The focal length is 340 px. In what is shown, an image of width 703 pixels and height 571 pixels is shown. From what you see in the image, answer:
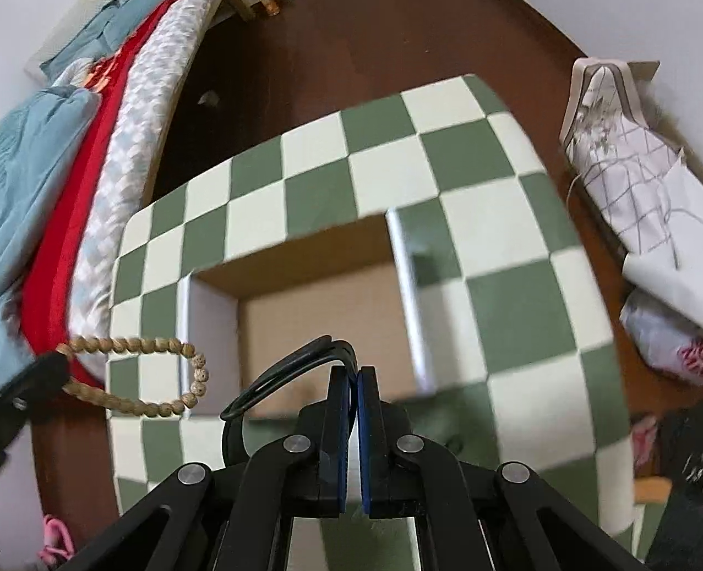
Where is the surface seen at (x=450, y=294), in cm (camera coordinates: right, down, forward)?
(7.9, 0.7, 26.3)

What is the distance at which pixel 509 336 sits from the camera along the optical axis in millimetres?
237

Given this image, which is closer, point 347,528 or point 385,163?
point 347,528

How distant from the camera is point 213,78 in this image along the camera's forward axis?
4.582 ft

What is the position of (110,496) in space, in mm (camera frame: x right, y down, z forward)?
(-908, 789, 846)

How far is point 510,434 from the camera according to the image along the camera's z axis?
0.214 metres

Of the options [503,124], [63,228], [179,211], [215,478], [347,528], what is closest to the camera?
[215,478]

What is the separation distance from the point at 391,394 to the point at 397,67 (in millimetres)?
1113

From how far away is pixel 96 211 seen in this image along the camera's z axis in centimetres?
49.5

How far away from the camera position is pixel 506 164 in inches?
10.99

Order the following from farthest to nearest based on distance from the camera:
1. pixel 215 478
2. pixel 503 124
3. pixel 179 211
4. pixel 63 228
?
pixel 63 228 > pixel 179 211 > pixel 503 124 > pixel 215 478

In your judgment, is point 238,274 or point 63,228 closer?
point 238,274

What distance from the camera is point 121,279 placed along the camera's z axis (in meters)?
0.420

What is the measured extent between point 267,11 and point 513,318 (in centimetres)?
214.7

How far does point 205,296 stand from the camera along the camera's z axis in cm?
28.2

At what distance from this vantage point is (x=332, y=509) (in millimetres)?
63

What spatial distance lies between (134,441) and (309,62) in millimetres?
1382

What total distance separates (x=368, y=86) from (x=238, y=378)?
104.1 centimetres

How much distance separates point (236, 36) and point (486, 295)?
2118 mm

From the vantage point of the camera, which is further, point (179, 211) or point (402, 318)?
point (179, 211)

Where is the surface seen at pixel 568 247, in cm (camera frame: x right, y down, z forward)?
(18.0, -3.2, 23.9)

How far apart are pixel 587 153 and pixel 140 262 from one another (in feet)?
2.511

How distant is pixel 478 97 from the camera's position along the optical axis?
31.3cm
